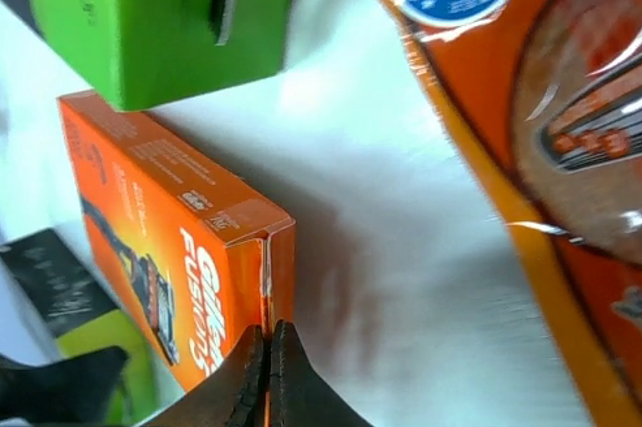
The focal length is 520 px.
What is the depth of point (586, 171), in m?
0.09
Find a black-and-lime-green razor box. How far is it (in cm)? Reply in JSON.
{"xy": [159, 27], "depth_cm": 12.1}
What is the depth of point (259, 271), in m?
0.15
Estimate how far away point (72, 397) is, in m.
0.31
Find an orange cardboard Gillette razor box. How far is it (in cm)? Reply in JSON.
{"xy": [193, 249], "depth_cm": 16.3}
